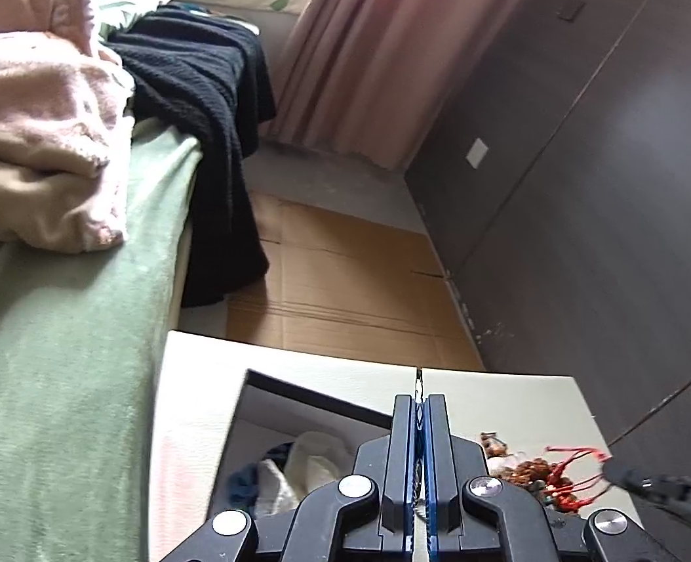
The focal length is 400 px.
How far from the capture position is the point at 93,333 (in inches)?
10.33

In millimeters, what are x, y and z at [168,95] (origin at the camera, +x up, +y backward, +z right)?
(267, -506, -268)

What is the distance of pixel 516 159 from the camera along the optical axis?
1.097 meters

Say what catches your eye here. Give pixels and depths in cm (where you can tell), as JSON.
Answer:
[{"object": "dark panelled wall", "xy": [675, 174], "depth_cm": 60.1}, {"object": "green cover", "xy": [20, 371]}, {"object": "red cord", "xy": [556, 473]}, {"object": "open black box", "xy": [290, 431], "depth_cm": 25.7}, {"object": "thin silver chain", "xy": [418, 383]}]

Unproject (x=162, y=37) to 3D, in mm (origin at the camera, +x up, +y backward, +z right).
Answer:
(580, -777, -469)

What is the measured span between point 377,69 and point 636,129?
3.147 feet

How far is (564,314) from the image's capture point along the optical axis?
2.752 ft

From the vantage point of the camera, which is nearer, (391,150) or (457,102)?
(457,102)

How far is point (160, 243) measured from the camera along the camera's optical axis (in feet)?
1.217

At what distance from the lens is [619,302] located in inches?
27.59

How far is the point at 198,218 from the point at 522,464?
59.9cm

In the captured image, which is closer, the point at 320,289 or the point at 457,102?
the point at 320,289

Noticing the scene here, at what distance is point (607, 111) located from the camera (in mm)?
789

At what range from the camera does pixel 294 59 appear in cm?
128.3

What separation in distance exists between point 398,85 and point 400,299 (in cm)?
85.1

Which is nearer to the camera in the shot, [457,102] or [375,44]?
[375,44]

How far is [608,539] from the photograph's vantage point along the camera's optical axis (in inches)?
1.93

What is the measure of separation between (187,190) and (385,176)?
1.332 metres
